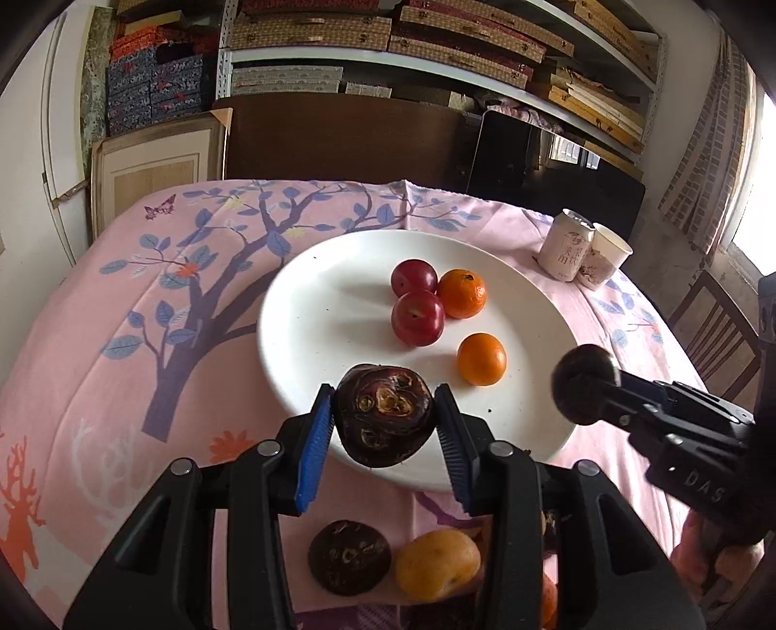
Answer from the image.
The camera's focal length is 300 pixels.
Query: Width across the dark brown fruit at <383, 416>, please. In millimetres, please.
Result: 37
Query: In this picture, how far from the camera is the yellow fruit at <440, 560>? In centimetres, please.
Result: 9.9
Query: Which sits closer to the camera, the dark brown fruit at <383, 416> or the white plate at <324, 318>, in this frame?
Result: dark brown fruit
